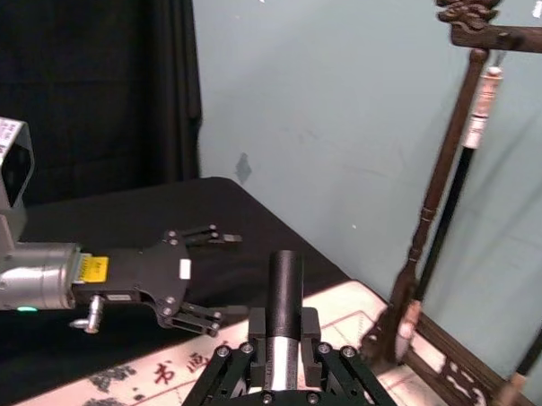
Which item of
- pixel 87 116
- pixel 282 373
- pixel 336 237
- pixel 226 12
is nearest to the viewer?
pixel 282 373

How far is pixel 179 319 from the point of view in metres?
0.312

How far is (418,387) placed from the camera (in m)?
0.369

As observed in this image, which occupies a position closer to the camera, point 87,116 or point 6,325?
point 6,325

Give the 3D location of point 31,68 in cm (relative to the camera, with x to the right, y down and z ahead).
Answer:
(-55.0, -31.0, 80.4)

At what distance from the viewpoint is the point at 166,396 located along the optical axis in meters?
0.353

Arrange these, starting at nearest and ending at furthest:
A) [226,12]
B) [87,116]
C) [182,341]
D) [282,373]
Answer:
[282,373] → [182,341] → [226,12] → [87,116]

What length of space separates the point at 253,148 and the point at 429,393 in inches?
20.94

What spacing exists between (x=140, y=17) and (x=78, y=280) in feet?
2.641

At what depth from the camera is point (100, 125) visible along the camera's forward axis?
940 mm

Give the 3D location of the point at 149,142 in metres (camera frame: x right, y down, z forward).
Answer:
(-0.357, -0.180, 1.035)

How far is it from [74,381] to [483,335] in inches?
17.48

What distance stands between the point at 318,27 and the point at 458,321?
17.20 inches

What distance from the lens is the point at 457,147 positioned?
269 mm

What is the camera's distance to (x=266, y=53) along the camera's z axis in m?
0.639

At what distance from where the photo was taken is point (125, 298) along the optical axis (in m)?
0.314

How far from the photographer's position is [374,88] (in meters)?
0.450

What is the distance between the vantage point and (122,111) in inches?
37.72

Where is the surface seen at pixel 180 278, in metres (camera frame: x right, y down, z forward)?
(-0.083, 0.070, 0.324)

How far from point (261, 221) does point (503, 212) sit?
14.92 inches

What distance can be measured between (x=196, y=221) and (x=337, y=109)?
0.310 metres

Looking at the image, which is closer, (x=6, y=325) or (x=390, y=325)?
(x=390, y=325)
